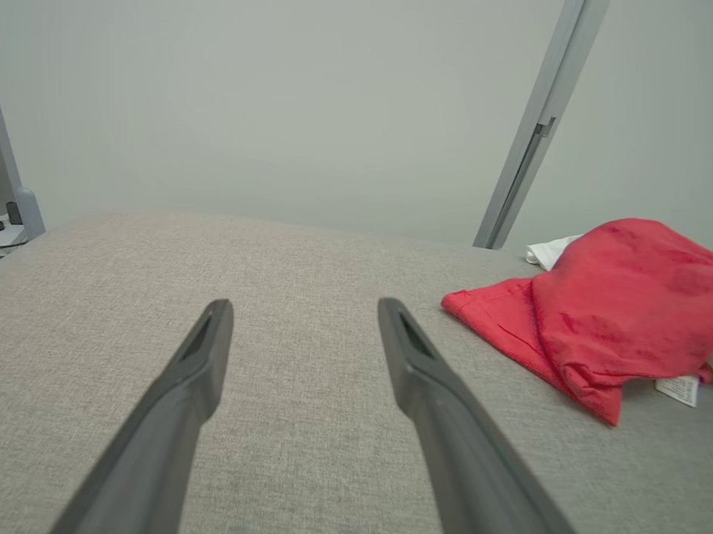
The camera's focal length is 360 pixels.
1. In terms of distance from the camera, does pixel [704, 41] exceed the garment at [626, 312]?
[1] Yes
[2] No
[1]
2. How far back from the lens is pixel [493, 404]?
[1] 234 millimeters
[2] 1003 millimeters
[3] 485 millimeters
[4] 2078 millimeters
[1]
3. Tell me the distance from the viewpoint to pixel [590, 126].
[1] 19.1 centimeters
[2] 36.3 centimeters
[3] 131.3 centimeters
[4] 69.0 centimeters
[4]
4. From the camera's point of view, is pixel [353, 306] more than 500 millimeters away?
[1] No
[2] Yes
[1]
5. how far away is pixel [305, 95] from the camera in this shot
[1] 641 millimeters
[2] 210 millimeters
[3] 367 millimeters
[1]
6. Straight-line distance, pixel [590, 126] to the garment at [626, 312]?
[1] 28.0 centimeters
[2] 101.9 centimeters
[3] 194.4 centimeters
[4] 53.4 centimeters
[4]
